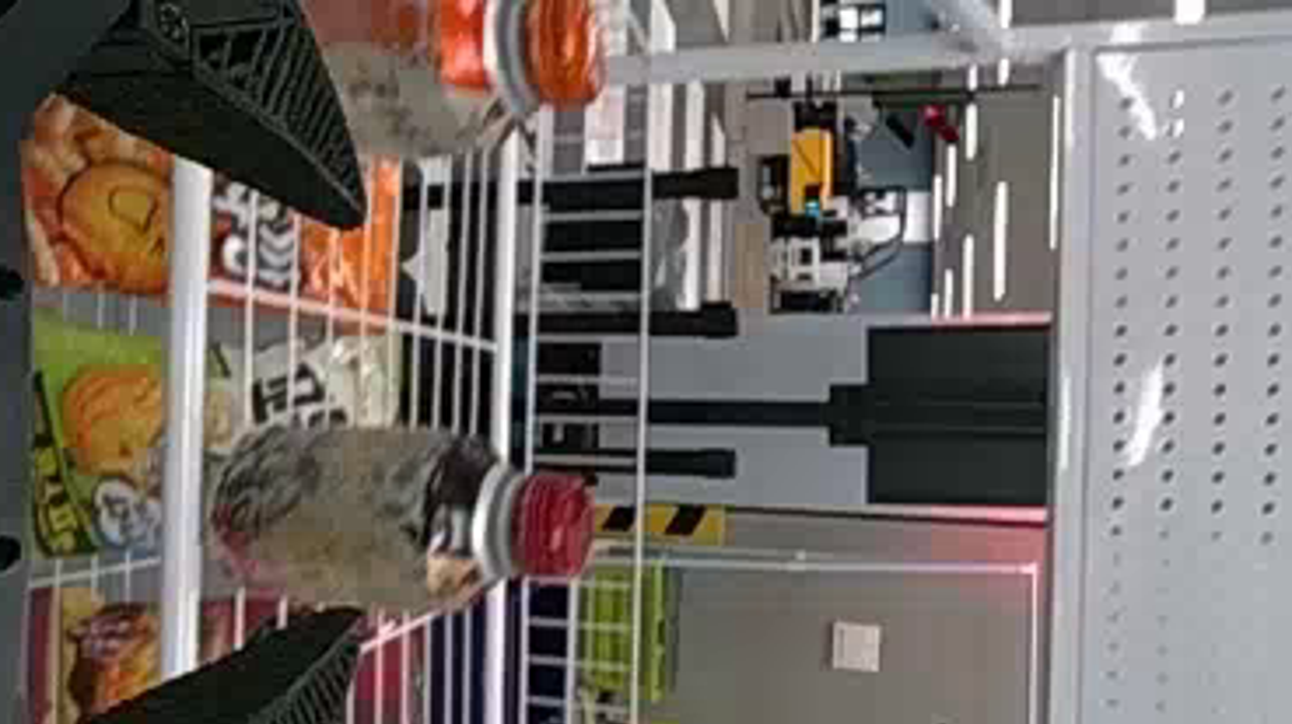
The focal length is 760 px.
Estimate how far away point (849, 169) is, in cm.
842.0
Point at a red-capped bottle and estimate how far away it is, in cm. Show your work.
Position in the image: (369, 519)
Edges: (211, 515), (592, 529)
Apparent size = √((592 − 211)² + (529 − 515)²) = 381 px
Actual size ≈ 13.2 cm
Depth = focal length × actual size / apparent size = 760 × 13.2 / 381 = 26.3 cm
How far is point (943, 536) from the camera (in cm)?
197.1
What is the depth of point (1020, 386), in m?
1.329
